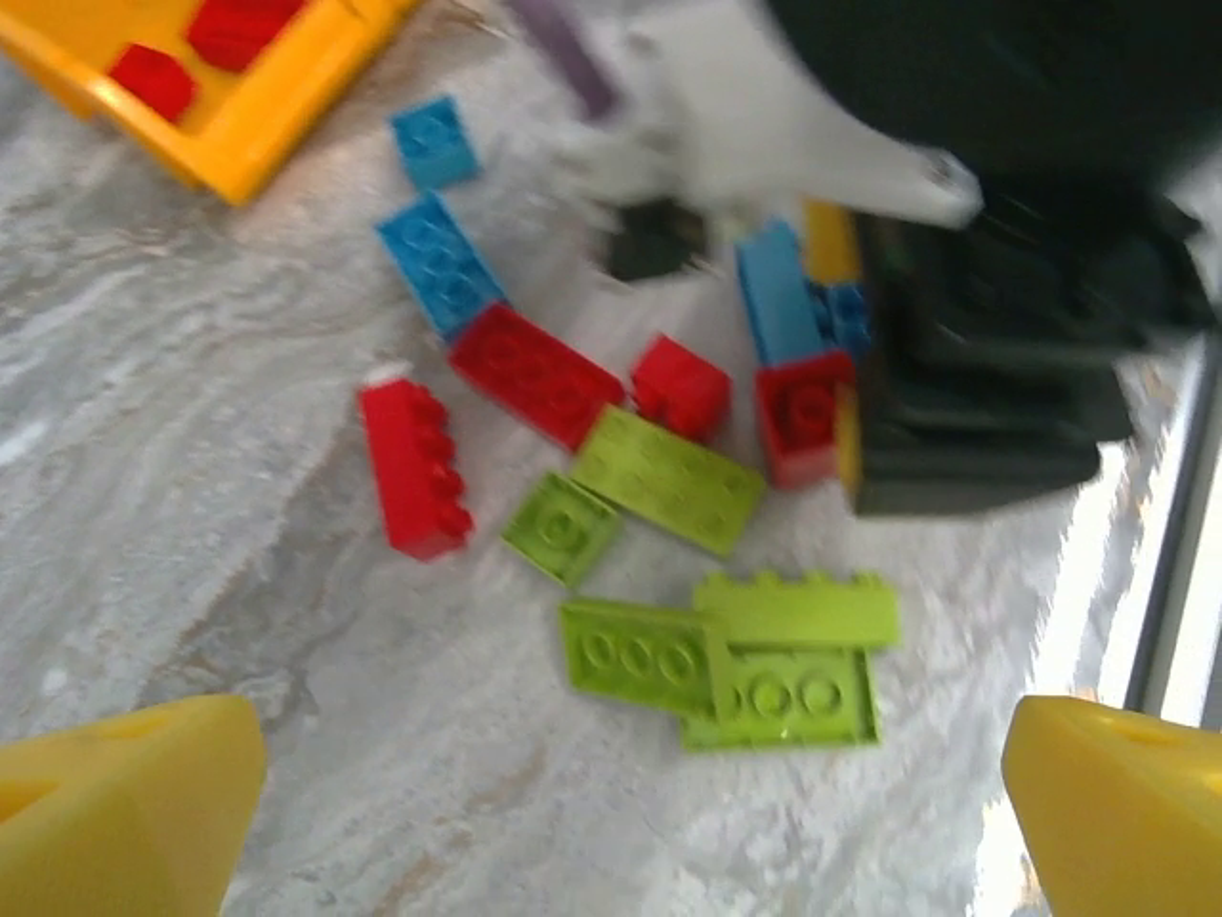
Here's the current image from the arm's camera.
Say the depth of the blue brick near (443, 268). Answer in centimetres. Just the number.
31.0

In the real world, how wide is the blue brick near (443, 268)? Answer in centimetres. Just the number.
3.1

